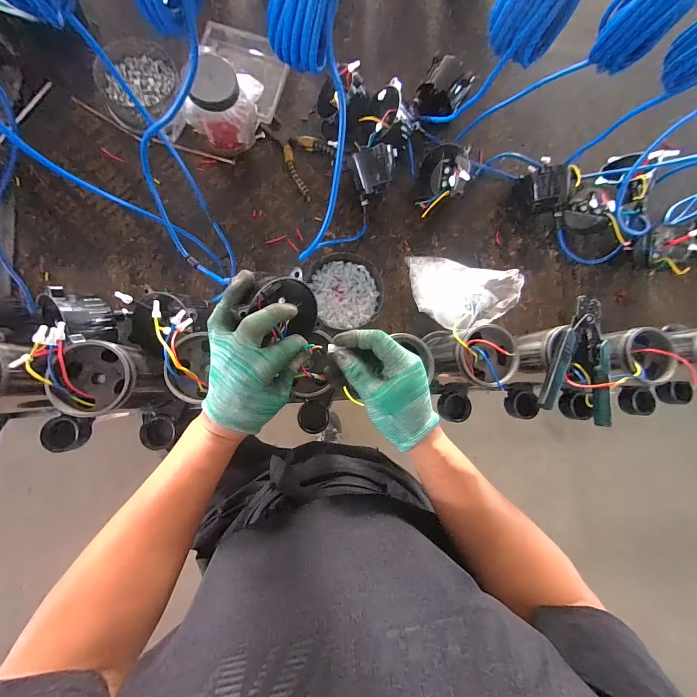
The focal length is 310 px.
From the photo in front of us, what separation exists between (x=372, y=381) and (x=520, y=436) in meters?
1.43

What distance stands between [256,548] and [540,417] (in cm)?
149.4

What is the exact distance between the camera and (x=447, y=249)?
64.5 centimetres

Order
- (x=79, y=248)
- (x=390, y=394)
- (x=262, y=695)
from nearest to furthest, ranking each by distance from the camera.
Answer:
(x=262, y=695) < (x=390, y=394) < (x=79, y=248)

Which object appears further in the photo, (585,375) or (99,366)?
(585,375)

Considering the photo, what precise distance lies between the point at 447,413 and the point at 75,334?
1.911 ft

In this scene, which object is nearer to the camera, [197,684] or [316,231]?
[197,684]

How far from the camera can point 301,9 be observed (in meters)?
0.25

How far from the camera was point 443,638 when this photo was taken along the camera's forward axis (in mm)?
186

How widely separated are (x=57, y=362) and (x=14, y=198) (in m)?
0.38

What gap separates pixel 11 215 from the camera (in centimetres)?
52.1

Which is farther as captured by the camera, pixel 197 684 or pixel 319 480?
pixel 319 480

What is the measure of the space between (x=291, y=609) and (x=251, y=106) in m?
0.69

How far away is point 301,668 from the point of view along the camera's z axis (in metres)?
0.18

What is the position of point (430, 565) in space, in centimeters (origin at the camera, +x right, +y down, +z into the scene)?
(6.6, 17.5, 24.9)

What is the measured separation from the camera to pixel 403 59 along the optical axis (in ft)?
2.20

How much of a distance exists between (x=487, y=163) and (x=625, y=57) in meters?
0.33

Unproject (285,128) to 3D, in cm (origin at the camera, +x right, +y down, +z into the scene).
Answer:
(-12.5, -43.2, 60.8)

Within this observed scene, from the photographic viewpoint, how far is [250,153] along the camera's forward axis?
608 mm

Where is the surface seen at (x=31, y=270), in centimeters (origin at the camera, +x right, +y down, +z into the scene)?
(-54.2, -13.4, 52.9)

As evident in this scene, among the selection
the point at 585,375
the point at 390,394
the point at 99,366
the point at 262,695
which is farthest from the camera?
the point at 585,375

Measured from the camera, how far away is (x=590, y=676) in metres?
0.22

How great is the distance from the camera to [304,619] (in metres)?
0.21
